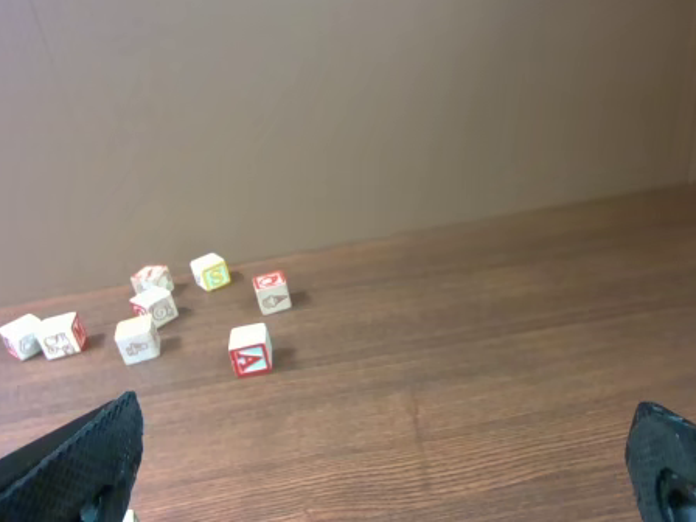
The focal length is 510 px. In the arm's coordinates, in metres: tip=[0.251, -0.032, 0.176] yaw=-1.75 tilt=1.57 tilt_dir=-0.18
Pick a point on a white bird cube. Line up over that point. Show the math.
White bird cube: at (135, 336)
Spot straight below the gripper: below the picture
Gap right in the picture ≈ -0.246 m
Gap up in the picture ≈ 0.299 m
Picture right, in the arm's axes = (cos(yaw), sin(yaw)) = (cos(-1.75), sin(-1.75)) = (-0.178, -0.984)
Picture up, in the arm's axes = (-sin(yaw), cos(yaw)) = (0.984, -0.178)
Move = gap right × picture right + gap up × picture up = -0.246 × (-0.178, -0.984) + 0.299 × (0.984, -0.178) = (0.338, 0.189) m
New position = tip + move = (0.251, -0.032) + (0.338, 0.189) = (0.589, 0.157) m
Distance to move = √(0.338² + 0.189²) = 0.387 m
Lined up before the move (within 0.02 m)? 0.387 ≥ 0.02, so no
